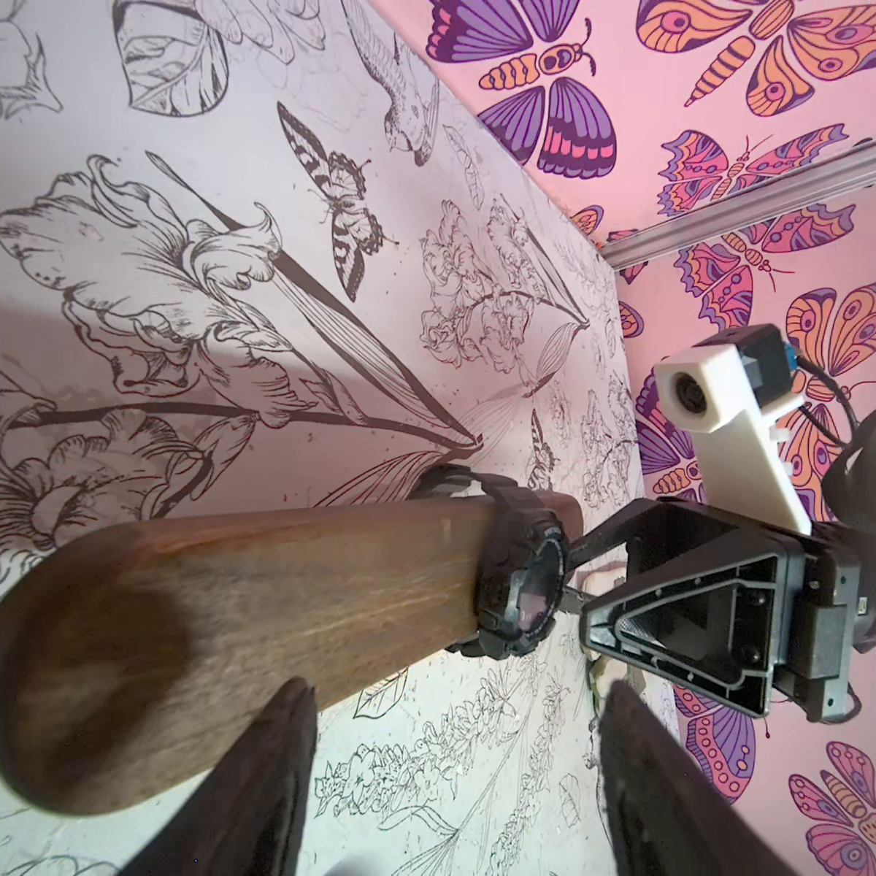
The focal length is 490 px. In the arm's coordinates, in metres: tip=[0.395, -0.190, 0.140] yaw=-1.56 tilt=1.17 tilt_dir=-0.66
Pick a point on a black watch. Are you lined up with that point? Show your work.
Black watch: at (520, 576)
Going straight down, the gripper lands at: (304, 689)
Offset right in the picture: about 0.079 m
Offset up in the picture: about 0.029 m
Picture right, in the arm's axes = (cos(yaw), sin(yaw)) = (cos(-1.56), sin(-1.56)) = (0.011, -1.000)
Picture up, in the arm's axes = (-sin(yaw), cos(yaw)) = (1.000, 0.011)
Move = offset right * picture right + offset up * picture up = 0.079 * (0.011, -1.000) + 0.029 * (1.000, 0.011) = (0.030, -0.079) m
Goal = tip + move = (0.395, -0.190) + (0.030, -0.079) = (0.425, -0.269) m
Length of the move = sqrt(0.030^2 + (-0.079)^2) = 0.085 m
Lined up (within 0.02 m)? 0.085 >= 0.02, so no
